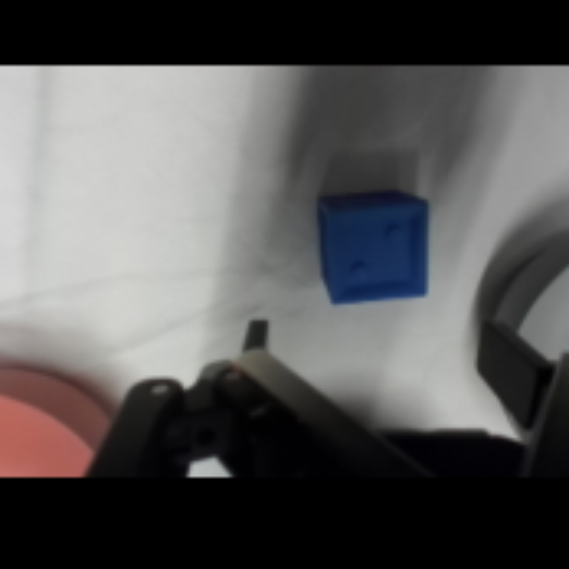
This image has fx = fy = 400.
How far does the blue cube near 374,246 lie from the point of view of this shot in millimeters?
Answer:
220 millimeters
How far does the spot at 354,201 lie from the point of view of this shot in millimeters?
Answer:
235 millimeters
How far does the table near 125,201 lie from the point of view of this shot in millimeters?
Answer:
259 millimeters
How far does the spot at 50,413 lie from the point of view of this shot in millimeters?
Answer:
239 millimeters
